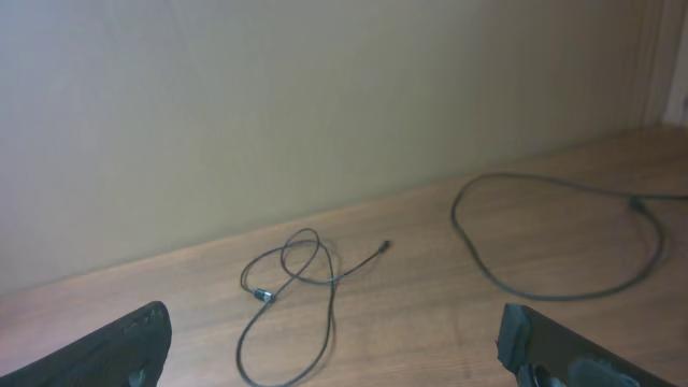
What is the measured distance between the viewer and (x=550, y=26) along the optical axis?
0.55 metres

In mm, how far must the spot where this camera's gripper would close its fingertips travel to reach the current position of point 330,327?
369

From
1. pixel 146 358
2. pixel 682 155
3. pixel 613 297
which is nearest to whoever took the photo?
pixel 146 358

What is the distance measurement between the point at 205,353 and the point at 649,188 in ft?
2.14

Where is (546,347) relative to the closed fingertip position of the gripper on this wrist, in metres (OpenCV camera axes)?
(0.046, 0.000, -0.018)

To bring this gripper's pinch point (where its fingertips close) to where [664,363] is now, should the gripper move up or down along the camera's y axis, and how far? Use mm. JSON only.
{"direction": "down", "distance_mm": 114}

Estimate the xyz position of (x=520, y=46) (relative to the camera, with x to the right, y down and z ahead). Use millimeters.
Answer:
(292, -236, 560)

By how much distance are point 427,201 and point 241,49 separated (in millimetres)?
397

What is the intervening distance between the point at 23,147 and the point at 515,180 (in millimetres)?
866

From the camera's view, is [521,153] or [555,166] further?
[521,153]

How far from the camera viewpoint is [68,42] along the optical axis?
53.7 cm

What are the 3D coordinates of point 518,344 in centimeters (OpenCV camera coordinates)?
(4.5, 3.9, 8.8)

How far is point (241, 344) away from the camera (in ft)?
1.49

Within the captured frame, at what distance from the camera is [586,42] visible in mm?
559

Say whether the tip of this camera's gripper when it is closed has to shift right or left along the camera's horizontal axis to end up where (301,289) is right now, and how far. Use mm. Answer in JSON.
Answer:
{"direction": "left", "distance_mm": 57}

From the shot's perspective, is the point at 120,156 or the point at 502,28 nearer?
the point at 502,28

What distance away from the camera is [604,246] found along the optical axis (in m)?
0.42

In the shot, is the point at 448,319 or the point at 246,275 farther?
the point at 246,275

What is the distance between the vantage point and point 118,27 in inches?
20.84

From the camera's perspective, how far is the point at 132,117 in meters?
0.60

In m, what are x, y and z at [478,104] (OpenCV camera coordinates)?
(0.240, -0.152, 0.603)

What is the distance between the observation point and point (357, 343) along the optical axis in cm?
40.7

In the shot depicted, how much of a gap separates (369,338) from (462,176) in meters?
0.37

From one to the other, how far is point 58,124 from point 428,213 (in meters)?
0.65

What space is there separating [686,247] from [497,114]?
0.32 meters

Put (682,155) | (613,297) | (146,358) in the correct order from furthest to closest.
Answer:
(682,155)
(613,297)
(146,358)

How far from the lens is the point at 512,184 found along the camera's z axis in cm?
58.4
